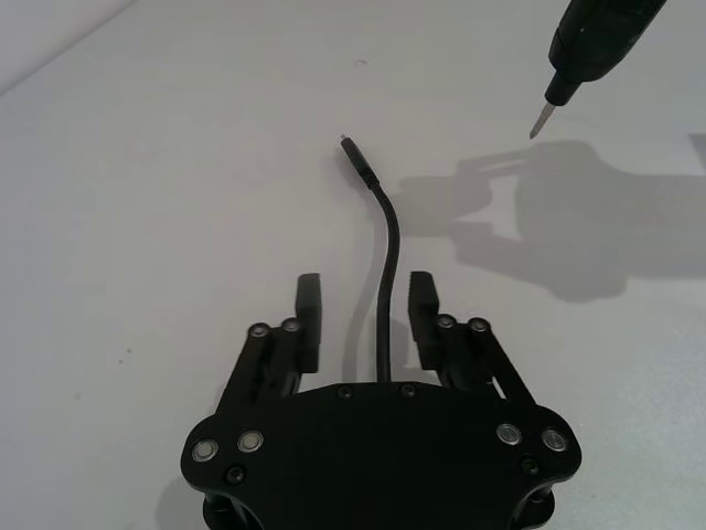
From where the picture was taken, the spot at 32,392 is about 21.0 cm away.
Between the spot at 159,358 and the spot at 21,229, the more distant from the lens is the spot at 21,229.
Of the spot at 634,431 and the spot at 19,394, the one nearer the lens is the spot at 634,431.
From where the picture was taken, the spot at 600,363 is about 17.7 cm away.
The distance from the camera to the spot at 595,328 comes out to 18.5 cm.
